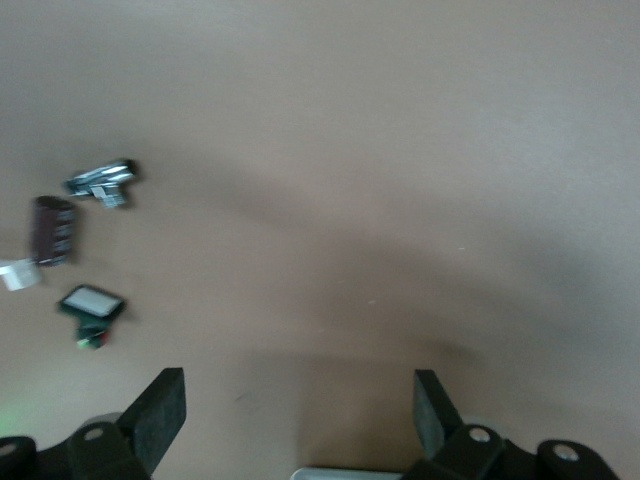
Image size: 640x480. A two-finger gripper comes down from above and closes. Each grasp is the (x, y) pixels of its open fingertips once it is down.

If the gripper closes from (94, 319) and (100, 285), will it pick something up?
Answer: Yes

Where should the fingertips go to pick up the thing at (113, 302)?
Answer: [[65, 283], [129, 320]]

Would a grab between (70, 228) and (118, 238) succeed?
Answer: No

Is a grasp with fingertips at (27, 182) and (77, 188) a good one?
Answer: No

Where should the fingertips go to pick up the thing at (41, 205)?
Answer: [[28, 225], [88, 236]]

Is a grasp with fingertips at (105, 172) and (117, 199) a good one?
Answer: No

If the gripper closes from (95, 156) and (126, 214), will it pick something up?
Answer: Yes

